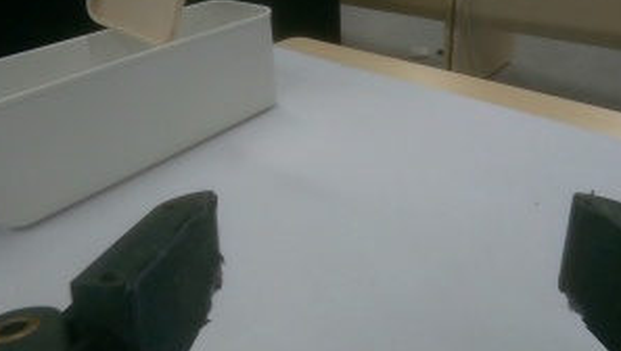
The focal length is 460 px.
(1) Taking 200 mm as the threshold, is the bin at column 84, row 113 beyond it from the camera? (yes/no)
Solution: Yes.
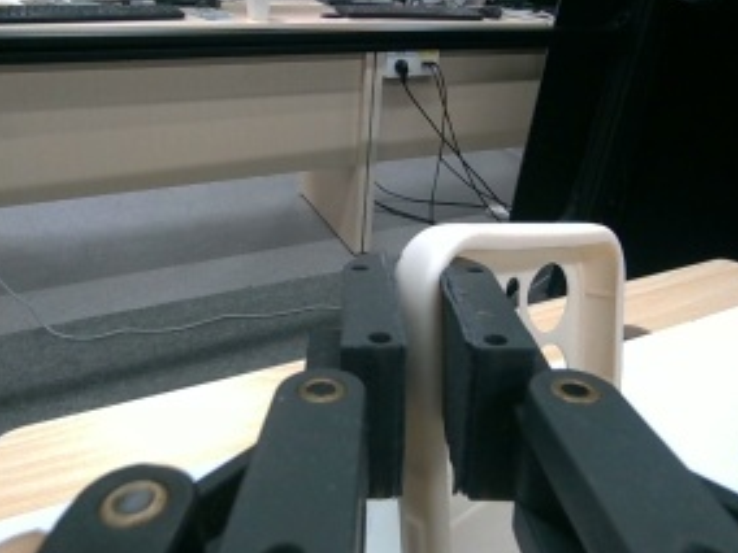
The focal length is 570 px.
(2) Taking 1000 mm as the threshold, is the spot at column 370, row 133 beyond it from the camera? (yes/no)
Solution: Yes.
